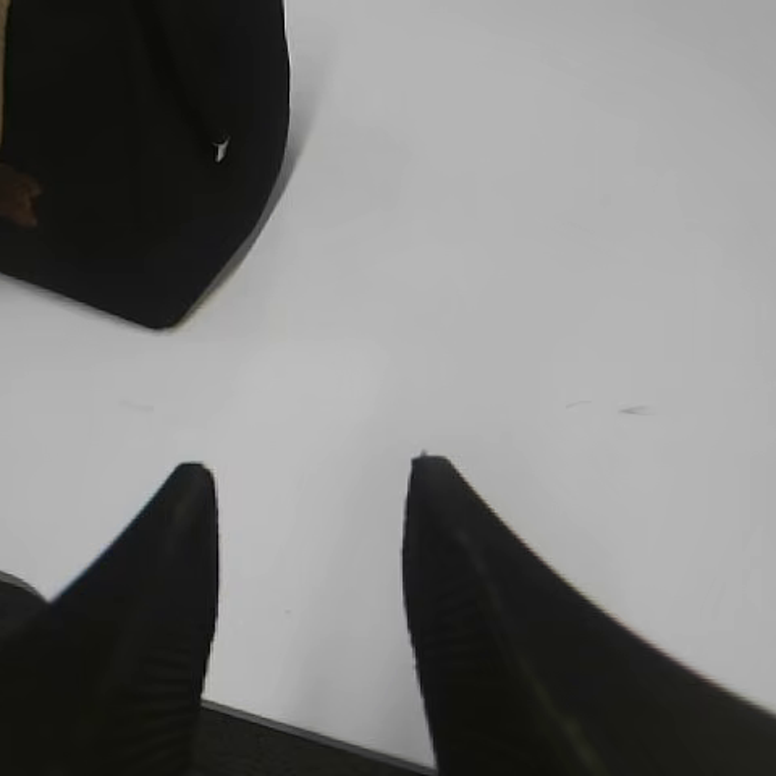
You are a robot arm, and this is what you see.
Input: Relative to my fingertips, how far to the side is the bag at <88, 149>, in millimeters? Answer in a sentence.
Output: Centering the tool tip on the bag at <88, 149> calls for a sideways translation of 93 mm to the left.
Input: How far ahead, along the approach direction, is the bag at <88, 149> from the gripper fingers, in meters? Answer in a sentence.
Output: The approach-axis offset between the TCP and the bag at <88, 149> is 0.251 m.
